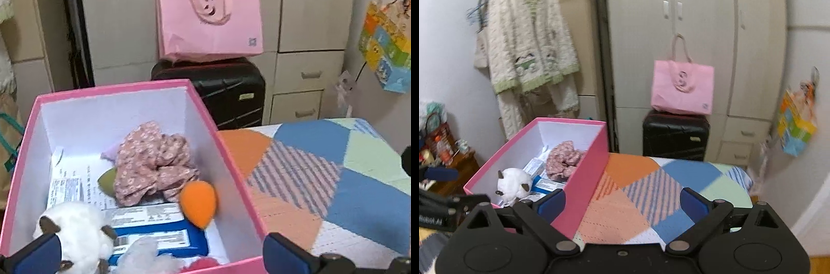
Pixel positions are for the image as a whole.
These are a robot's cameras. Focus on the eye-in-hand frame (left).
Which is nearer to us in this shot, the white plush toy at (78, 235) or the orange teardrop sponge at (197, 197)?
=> The white plush toy
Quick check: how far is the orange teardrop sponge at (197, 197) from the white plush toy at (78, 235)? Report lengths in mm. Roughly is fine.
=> 133 mm
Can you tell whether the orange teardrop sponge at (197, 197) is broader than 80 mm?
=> No
